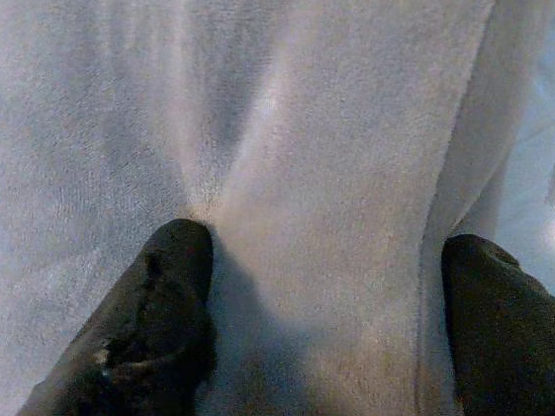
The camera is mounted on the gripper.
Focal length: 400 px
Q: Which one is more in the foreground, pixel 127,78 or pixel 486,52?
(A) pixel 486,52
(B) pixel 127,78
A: A
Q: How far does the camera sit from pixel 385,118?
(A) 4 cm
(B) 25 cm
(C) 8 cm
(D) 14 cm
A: C
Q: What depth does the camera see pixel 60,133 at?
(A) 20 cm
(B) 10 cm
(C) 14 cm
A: B
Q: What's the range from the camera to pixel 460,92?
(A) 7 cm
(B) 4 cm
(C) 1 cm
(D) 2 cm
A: A
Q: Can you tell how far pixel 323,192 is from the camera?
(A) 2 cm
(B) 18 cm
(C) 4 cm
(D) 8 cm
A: D
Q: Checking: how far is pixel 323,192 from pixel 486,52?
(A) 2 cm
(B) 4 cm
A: B
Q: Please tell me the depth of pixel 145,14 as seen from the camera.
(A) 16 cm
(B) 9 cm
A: B
